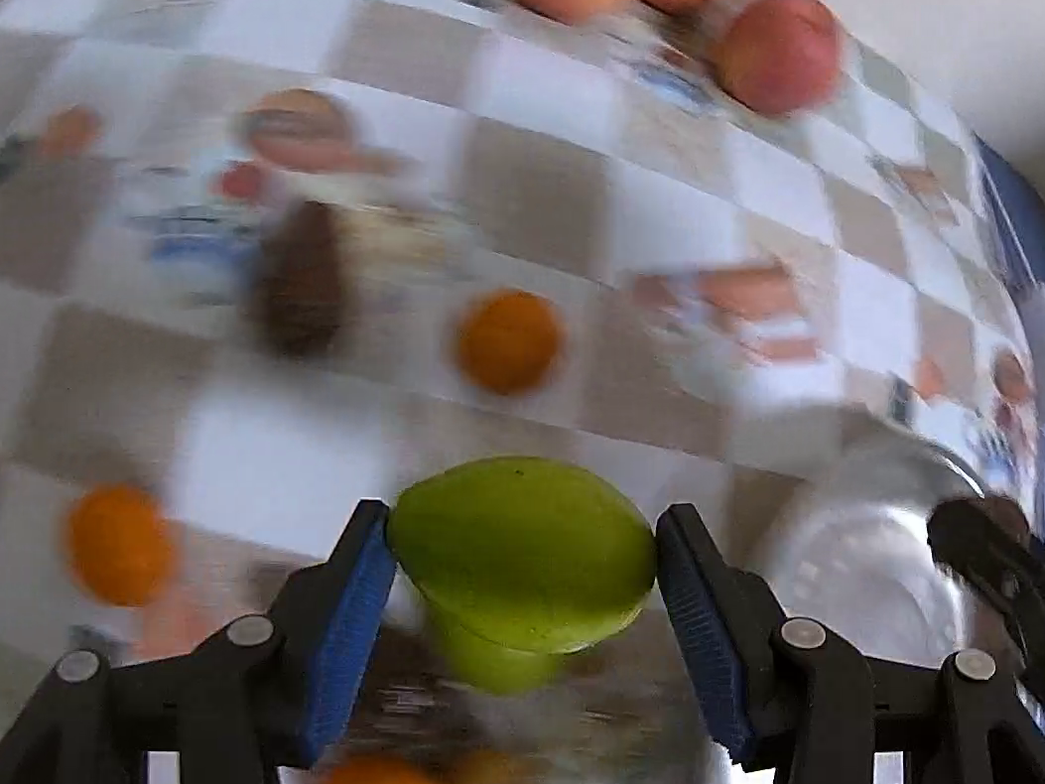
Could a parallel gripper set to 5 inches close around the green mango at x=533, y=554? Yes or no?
Yes.
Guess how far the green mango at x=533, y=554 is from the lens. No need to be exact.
Its depth is about 4 inches.
